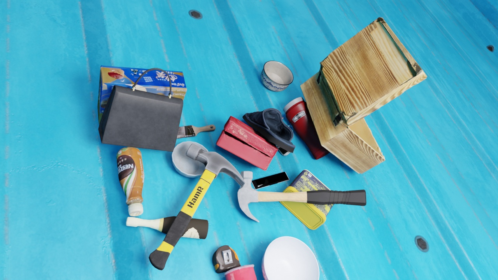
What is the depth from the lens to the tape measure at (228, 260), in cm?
83.8
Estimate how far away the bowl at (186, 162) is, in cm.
95.0
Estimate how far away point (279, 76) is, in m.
1.234
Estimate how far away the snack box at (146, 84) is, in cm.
93.3
